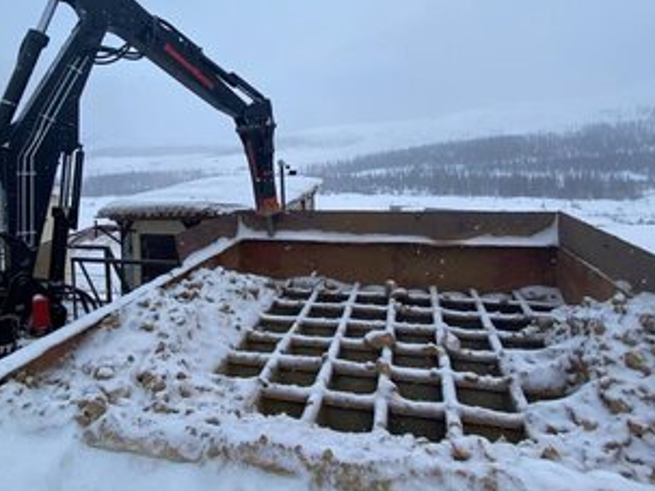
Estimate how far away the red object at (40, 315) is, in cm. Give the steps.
Endpoints: (40, 293), (40, 335)
Actual size ≈ 31.3 cm
Size in pixels = 335 - 293 = 42 px
Focal length ≈ 560 px
Distance = focal length * actual size / size in pixels = 560 * 31.3 / 42 = 417.3 cm
